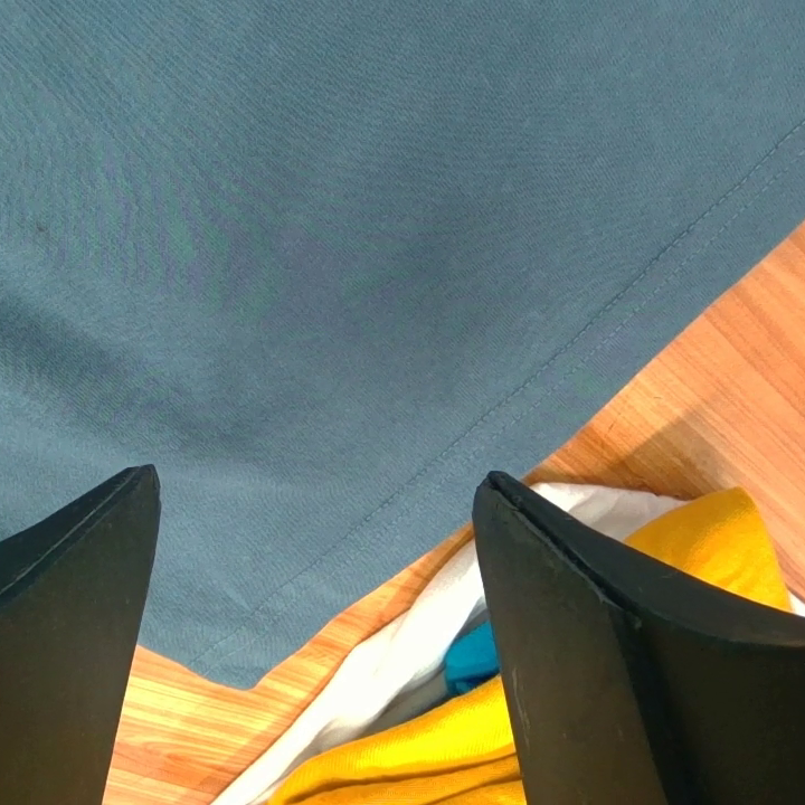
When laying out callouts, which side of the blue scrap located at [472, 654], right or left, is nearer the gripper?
Left.
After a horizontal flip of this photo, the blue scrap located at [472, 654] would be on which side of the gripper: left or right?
Left.
